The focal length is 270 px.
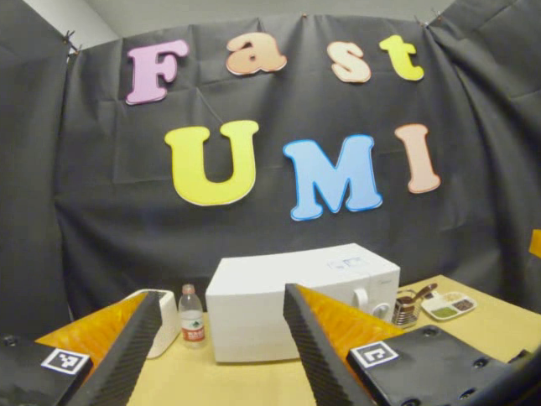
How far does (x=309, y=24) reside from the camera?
1022mm

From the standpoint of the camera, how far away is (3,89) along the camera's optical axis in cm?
50.7

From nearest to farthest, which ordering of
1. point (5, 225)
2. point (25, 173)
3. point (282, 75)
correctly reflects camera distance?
point (5, 225) → point (25, 173) → point (282, 75)

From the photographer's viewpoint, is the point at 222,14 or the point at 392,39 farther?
the point at 222,14

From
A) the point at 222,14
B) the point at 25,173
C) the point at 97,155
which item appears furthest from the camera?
the point at 222,14

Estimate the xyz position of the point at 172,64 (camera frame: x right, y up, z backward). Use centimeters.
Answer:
(-40.7, 68.6, -96.4)

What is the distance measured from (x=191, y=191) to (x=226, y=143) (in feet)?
0.78

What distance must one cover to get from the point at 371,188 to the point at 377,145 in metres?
0.20

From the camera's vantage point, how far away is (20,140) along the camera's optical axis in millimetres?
625

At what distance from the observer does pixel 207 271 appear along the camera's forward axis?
908 millimetres

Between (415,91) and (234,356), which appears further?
(415,91)

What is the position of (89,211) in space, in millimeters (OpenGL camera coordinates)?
(-666, -58, -837)

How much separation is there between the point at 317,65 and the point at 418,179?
694 millimetres

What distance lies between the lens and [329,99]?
1.00 m

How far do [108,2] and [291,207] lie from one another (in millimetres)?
2731

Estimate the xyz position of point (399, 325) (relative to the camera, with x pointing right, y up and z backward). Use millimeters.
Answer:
(392, -409, -639)

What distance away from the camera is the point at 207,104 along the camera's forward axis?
0.96m

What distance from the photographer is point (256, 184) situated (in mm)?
944

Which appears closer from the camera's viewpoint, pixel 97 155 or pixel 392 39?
pixel 97 155

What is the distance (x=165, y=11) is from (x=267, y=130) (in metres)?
2.27

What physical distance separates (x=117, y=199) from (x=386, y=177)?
3.383 ft

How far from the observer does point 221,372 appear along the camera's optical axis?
548mm

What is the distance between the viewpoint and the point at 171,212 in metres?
0.90
